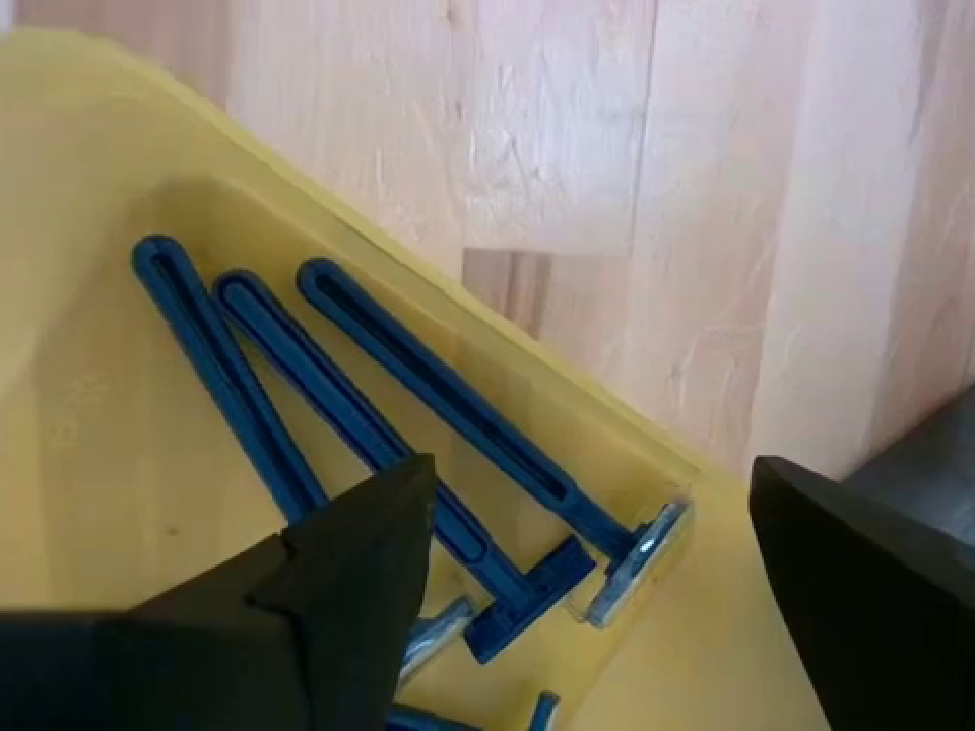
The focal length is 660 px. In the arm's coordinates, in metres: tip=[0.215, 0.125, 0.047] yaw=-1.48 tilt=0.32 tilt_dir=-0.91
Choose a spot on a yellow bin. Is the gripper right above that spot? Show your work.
Yellow bin: at (74, 488)
Where the gripper would land: (508, 395)
Offset right in the image ≈ -0.100 m
Offset up in the image ≈ -0.015 m
Image right, in the arm's axes = (cos(yaw), sin(yaw)) = (cos(-1.48), sin(-1.48)) = (0.091, -0.996)
Image up, in the arm's axes = (-sin(yaw), cos(yaw)) = (0.996, 0.091)
Move = offset right · image right + offset up · image up = -0.100 · (0.091, -0.996) + (-0.015) · (0.996, 0.091) = (-0.024, 0.098) m
Target = tip + move = (0.215, 0.125) + (-0.024, 0.098) = (0.191, 0.223) m
Distance to move = √((-0.024)² + 0.098²) = 0.101 m
Lined up (within 0.02 m)? 0.101 ≥ 0.02, so no
